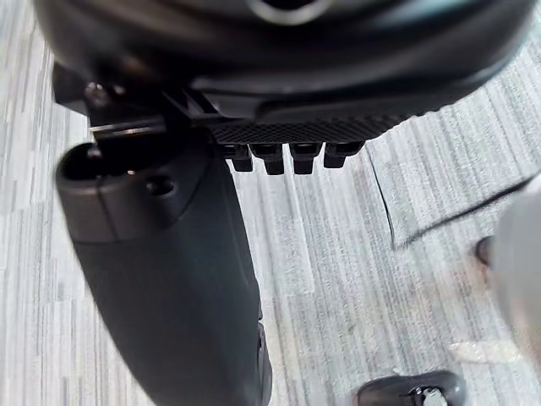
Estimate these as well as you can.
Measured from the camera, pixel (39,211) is 93 cm away.
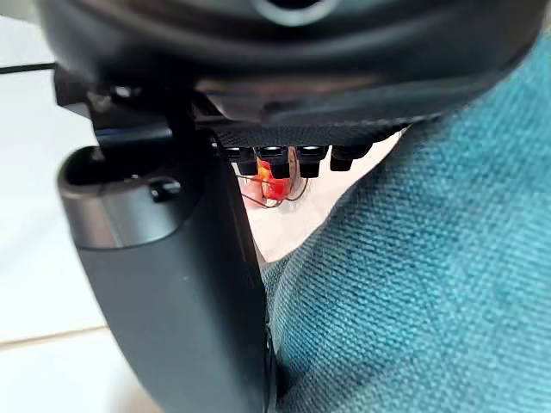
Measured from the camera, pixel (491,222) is 6 cm away.
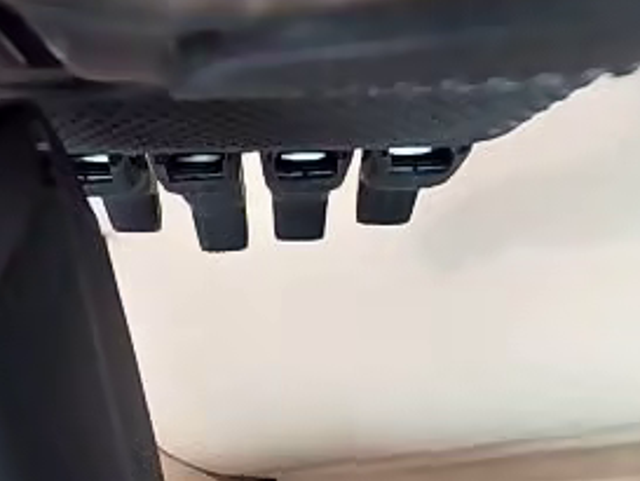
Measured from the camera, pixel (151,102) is 7 cm away.
